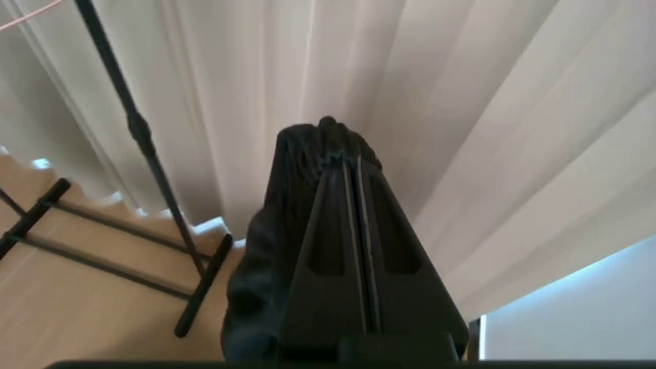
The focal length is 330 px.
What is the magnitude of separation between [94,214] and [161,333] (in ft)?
1.902

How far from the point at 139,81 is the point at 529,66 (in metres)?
0.801

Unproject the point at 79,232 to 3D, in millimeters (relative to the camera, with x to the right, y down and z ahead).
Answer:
(-976, 186, 1295)

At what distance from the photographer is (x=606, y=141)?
53.7cm

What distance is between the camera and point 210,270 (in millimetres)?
1260

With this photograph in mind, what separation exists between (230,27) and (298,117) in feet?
0.700

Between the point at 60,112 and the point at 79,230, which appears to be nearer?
the point at 60,112

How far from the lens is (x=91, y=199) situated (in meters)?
1.378

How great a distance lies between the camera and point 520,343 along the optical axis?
969mm

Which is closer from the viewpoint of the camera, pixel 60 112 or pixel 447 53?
pixel 447 53

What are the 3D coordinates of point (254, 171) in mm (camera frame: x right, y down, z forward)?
(-225, -41, 1034)

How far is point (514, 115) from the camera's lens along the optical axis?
0.553m

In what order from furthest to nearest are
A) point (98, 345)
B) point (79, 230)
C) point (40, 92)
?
point (79, 230) > point (98, 345) > point (40, 92)

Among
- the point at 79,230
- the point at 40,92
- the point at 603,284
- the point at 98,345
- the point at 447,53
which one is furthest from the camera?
the point at 79,230

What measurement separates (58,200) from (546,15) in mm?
1695

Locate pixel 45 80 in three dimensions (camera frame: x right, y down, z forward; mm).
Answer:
(-791, -293, 923)

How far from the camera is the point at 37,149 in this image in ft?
4.134

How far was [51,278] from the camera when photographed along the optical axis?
1.182m

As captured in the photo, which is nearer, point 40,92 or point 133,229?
point 40,92

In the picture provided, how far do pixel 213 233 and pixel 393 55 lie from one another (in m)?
1.092

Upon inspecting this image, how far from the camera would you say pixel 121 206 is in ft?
4.521

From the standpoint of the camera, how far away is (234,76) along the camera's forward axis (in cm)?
72.8

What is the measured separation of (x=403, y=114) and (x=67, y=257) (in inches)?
52.45
